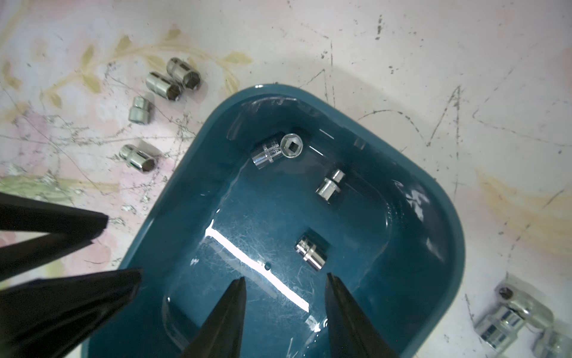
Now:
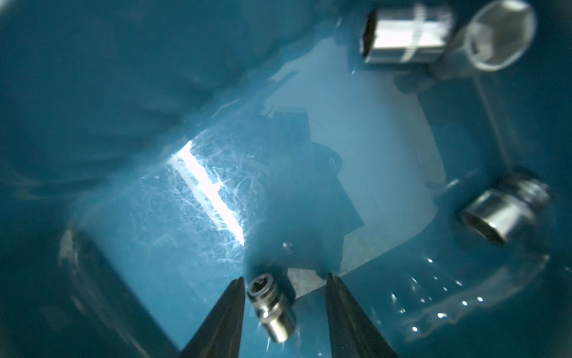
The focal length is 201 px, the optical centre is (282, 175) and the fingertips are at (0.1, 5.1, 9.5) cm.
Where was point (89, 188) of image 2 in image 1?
[167, 275]
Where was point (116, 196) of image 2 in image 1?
[180, 274]
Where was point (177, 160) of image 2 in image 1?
[202, 244]
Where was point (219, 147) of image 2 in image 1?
[218, 229]
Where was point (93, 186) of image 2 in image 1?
[168, 273]
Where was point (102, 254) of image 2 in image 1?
[180, 311]
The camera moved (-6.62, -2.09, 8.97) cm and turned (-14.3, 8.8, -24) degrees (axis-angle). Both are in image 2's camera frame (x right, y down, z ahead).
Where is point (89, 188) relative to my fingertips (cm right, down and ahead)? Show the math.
Same point in image 1: (167, 275)
Lens distortion: small, but non-square pixels can throw off triangulation
Depth ~ 8.9 cm
Right of the camera = (x - centre x) * depth / focal length = (89 - 282) * 8.9 / 201 = -8.5 cm
Down from the camera = (y - centre y) * depth / focal length = (188 - 175) * 8.9 / 201 = 0.6 cm
From the fingertips = (right, down, depth) - fingertips = (-8.5, 0.6, 8.9) - (0.1, 5.1, 9.5) = (-8.6, -4.5, -0.6) cm
Would the fingertips close on that exact spot? no
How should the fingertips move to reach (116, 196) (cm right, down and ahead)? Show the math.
Same point in image 1: (180, 274)
Lens distortion: small, but non-square pixels can throw off triangulation
Depth ~ 9.9 cm
Right of the camera = (x - centre x) * depth / focal length = (116 - 282) * 9.9 / 201 = -8.2 cm
Down from the camera = (y - centre y) * depth / focal length = (196 - 175) * 9.9 / 201 = 1.0 cm
From the fingertips = (right, down, depth) - fingertips = (-8.2, 1.0, 9.9) - (0.1, 5.1, 9.5) = (-8.3, -4.1, 0.4) cm
Would the fingertips close on that exact spot? no
